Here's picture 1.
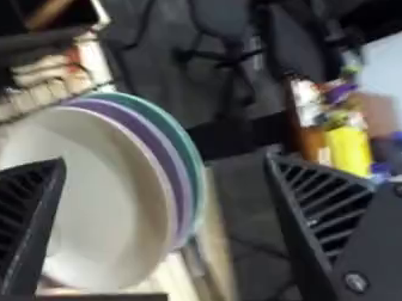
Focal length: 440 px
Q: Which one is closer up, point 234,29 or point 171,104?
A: Point 234,29
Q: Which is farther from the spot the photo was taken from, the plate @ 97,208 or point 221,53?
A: Point 221,53
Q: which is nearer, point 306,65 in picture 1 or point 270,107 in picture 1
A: Point 306,65 in picture 1
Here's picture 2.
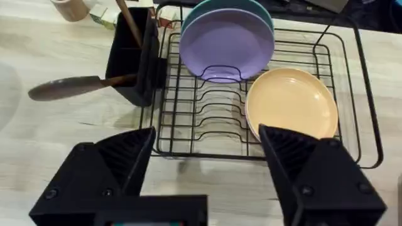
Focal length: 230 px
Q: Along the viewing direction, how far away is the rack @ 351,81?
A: 0.53 metres
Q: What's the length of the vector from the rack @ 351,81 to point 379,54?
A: 0.12 metres
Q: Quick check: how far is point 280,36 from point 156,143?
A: 0.38 metres
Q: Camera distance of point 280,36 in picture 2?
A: 0.55 metres
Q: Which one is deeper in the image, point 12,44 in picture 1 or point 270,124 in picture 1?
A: Point 270,124 in picture 1
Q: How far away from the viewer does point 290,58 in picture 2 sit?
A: 0.54 metres
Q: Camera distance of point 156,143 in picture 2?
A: 0.45 metres
